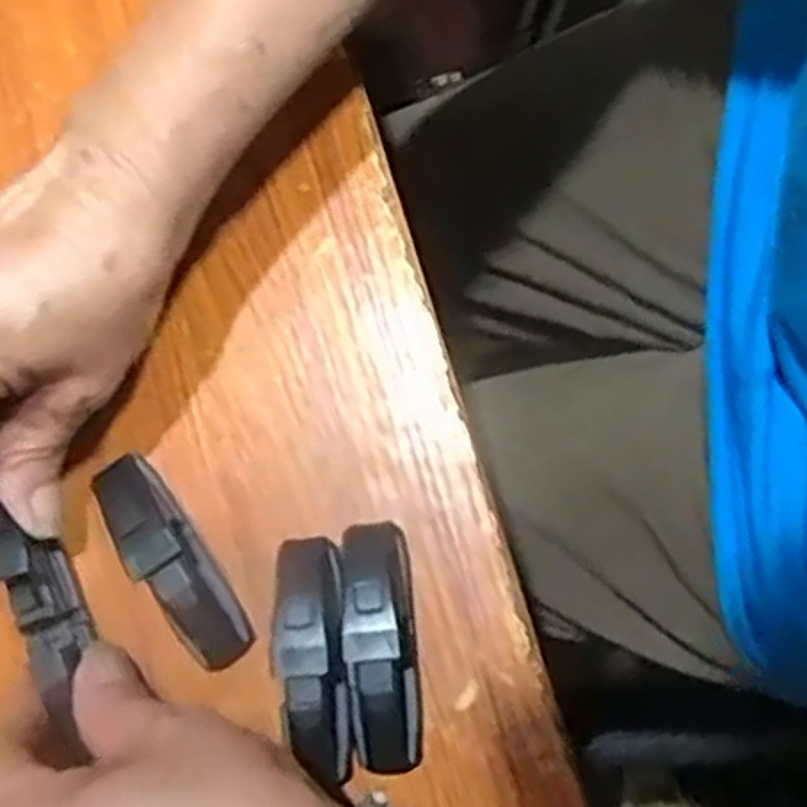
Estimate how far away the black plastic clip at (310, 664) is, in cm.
33.1
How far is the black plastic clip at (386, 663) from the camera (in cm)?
33.0
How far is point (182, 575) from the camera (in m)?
0.33
